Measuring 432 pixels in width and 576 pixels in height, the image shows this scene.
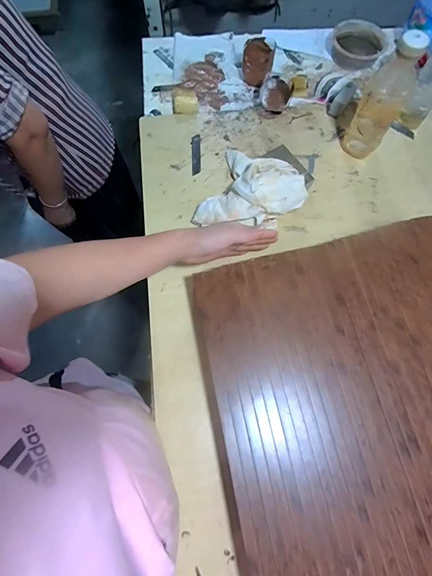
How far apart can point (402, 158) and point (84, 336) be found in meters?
1.36

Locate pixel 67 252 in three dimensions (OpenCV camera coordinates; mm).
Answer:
(-165, -40, 346)

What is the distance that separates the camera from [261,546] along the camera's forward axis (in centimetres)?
37.2

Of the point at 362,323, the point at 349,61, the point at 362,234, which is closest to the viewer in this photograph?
the point at 362,323

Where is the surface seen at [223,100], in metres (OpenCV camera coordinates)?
(0.016, -0.420, 0.695)

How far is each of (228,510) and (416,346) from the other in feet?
1.17

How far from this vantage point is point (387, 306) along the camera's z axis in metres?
0.47

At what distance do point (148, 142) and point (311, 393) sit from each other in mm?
561

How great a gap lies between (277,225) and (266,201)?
6.2 cm

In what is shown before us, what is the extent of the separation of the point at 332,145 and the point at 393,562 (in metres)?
0.68

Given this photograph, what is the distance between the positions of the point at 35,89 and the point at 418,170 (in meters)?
0.79

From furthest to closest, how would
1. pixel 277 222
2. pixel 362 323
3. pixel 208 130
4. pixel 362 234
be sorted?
pixel 208 130 > pixel 277 222 > pixel 362 234 > pixel 362 323

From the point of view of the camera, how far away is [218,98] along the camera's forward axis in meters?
0.70

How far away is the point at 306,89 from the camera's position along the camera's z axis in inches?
27.34

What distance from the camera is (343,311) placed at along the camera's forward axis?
0.46 m

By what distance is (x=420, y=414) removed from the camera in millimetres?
424

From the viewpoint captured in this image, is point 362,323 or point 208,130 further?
point 208,130

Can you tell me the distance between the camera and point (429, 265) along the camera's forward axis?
49.8 centimetres

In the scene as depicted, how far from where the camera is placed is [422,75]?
58.0cm

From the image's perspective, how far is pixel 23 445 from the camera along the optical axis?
0.20 metres

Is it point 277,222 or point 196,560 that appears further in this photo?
point 277,222

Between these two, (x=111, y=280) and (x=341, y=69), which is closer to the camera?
(x=111, y=280)

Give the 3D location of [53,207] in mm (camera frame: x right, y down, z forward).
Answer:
(-426, -211, 814)
